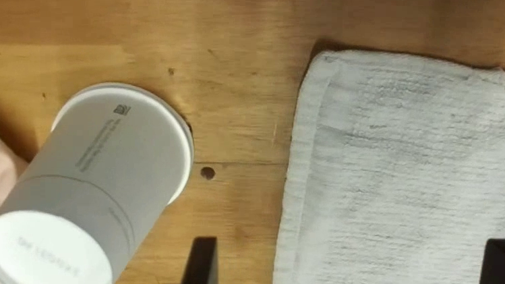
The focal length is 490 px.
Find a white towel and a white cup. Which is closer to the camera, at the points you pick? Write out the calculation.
White towel: at (452, 156), depth ~ 30.1 cm
White cup: at (104, 176), depth ~ 23.9 cm
Compare the depths: 23.9 < 30.1
Closer to the camera: white cup
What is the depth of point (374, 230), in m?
0.336
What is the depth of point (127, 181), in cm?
24.7
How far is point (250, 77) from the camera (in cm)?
29.0
